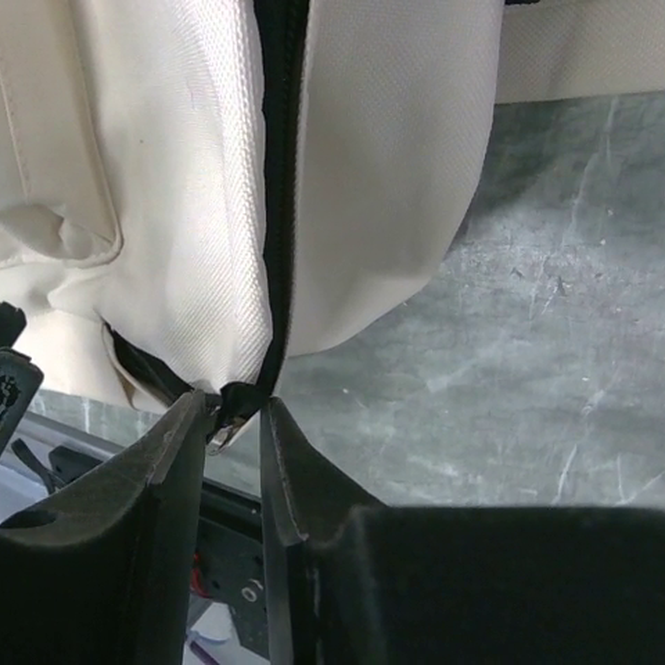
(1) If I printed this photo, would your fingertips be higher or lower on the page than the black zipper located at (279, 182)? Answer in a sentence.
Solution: The fingertips are lower in the photo.
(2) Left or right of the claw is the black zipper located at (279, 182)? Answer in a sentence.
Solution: It's right for the black zipper located at (279, 182).
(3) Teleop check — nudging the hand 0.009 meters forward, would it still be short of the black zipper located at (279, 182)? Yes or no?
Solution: Yes
